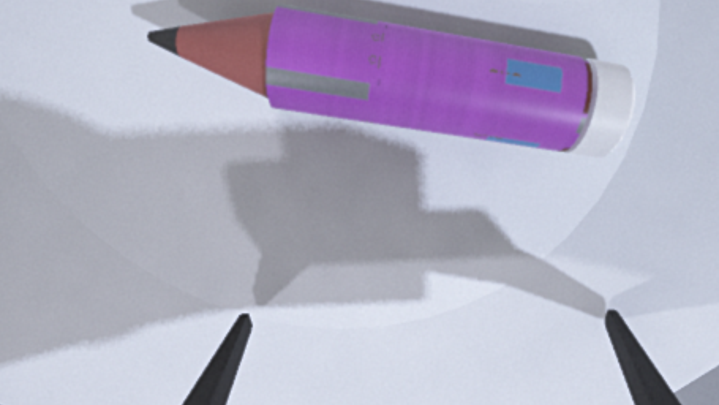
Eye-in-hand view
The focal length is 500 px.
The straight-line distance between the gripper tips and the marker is 6.9 cm.
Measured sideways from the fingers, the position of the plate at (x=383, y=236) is 1.1 cm to the left.
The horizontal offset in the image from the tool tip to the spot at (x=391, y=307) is 1.0 cm to the left.
